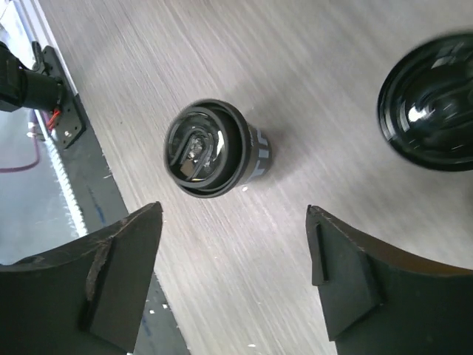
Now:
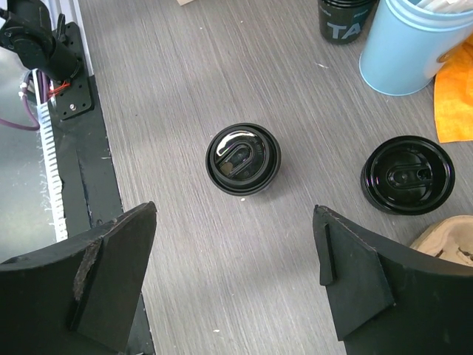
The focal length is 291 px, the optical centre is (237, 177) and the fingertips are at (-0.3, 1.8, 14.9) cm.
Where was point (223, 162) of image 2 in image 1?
[181, 161]
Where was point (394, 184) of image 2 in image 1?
[433, 124]
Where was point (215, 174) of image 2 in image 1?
[177, 178]
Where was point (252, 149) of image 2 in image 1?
[206, 134]
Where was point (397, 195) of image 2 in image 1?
[441, 141]
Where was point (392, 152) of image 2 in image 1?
[418, 74]
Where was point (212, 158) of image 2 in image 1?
[167, 162]
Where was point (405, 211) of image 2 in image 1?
[456, 165]
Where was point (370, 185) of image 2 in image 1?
[391, 136]
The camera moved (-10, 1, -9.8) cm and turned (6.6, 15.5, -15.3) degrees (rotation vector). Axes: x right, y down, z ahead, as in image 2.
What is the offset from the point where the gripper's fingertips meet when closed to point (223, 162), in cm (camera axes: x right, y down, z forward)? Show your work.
Match in image 1: (181, 161)
Lens distortion: small
With the camera's turn undone = (181, 161) rotated by (-6.6, -15.5, 15.3) degrees = (96, 168)
Disparity in x = 96 - 223 = -127 px
Pixels from centre = 96 - 237 = -141 px
Depth = (focal length * move right - pixels from centre * move ahead) / disparity = (291 * (-10) - (-141) * (-9.8)) / (-127) = (-2910 - 1381.8) / (-127) = -4291.8 / (-127) = 33.8 cm
Right of the camera = (x - centre x) * depth / focal length = (223 - 237) * 33.8 / 291 = -1.6 cm
Down from the camera = (y - centre y) * depth / focal length = (162 - 177) * 33.8 / 291 = -1.7 cm
Offset = (right, down, depth) - fingertips = (-1.6, -1.7, 33.8) - (-0.3, 1.8, 14.9) = (-1.3, -3.5, 18.9) cm
Between the fingers? no
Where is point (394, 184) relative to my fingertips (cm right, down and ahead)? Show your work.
Match in image 1: (433, 124)
Lens distortion: small
With the camera's turn undone = (433, 124) rotated by (-6.6, -15.5, 15.3) degrees = (336, 199)
Disparity in x = 336 - 394 = -58 px
Pixels from centre = 336 - 237 = 99 px
Depth = (focal length * move right - pixels from centre * move ahead) / disparity = (291 * (-10) - 99 * (-9.8)) / (-58) = (-2910 - (-970.2)) / (-58) = -1939.8 / (-58) = 33.4 cm
Right of the camera ~ 18.2 cm
Down from the camera ~ 0.9 cm
Offset = (right, down, depth) - fingertips = (18.2, 0.9, 33.4) - (-0.3, 1.8, 14.9) = (18.5, -0.9, 18.5) cm
Between the fingers? no
